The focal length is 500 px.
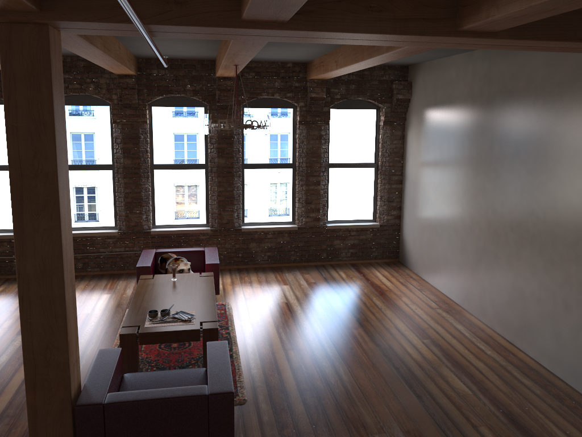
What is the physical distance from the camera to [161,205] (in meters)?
8.28

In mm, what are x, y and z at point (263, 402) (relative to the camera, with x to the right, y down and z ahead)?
(-247, 1857, 4514)

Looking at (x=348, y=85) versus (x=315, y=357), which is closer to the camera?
(x=315, y=357)

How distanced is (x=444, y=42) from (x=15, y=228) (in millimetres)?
3246

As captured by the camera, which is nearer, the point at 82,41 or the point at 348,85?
the point at 82,41

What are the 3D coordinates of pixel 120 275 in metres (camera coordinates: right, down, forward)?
(-2.72, 1.28, 8.02)

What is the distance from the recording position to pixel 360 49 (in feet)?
17.9

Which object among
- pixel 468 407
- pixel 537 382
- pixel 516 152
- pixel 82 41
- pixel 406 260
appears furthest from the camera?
pixel 406 260

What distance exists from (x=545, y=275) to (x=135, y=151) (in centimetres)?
595

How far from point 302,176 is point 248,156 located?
0.97 meters

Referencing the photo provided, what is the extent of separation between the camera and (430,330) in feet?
20.0

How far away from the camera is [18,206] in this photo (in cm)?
323

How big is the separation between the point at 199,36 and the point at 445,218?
4.92 metres

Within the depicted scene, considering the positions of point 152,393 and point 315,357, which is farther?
point 315,357

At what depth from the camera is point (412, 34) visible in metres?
3.40

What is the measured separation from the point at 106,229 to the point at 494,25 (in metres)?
6.73

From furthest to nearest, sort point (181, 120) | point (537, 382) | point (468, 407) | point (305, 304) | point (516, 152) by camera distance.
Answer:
1. point (181, 120)
2. point (305, 304)
3. point (516, 152)
4. point (537, 382)
5. point (468, 407)

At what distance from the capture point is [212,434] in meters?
3.59

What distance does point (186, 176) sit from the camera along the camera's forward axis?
8280 millimetres

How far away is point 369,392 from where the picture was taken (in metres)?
4.70

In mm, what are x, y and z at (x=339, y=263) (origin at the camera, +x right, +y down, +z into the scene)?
(849, 1186, 8794)

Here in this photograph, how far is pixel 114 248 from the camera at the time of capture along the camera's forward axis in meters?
8.08

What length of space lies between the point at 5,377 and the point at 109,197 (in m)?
3.66
